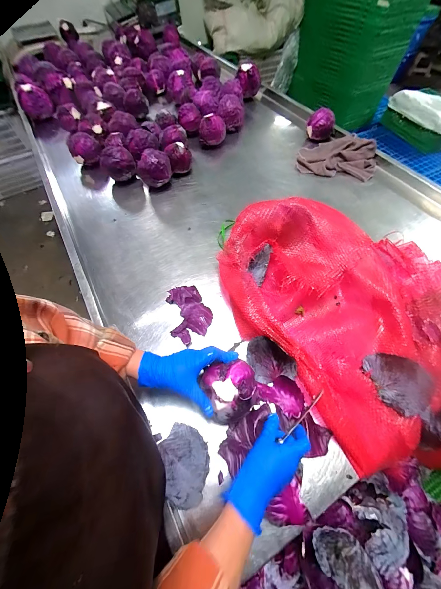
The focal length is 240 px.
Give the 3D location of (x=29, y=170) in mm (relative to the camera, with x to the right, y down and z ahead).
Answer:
(-1191, -773, 1475)

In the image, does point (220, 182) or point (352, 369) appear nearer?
point (352, 369)

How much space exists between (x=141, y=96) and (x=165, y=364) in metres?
1.105

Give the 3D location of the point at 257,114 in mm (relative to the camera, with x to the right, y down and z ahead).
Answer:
(162, -799, 1049)

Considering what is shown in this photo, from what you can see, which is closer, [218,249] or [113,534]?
[113,534]

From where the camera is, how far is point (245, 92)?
43.77 inches

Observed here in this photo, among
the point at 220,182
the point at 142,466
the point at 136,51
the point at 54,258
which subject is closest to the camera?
the point at 142,466

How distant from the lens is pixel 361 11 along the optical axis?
1585 millimetres

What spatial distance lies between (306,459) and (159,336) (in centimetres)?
38.5

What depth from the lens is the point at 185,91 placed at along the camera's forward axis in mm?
996

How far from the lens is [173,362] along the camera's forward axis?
0.414 m

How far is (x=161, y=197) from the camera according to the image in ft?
2.656

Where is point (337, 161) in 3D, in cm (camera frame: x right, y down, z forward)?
(43.2, -49.2, 87.4)

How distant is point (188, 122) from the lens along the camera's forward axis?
903mm

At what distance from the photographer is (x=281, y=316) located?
558 millimetres

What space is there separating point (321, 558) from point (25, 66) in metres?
1.823

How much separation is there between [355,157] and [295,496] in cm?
101.8

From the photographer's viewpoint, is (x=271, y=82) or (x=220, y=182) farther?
(x=271, y=82)

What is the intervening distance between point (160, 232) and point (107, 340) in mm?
424

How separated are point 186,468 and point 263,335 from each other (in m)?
0.286

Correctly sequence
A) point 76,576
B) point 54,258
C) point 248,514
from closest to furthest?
point 76,576, point 248,514, point 54,258

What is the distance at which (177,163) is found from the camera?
0.815m

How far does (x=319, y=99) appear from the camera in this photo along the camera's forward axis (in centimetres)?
204.0
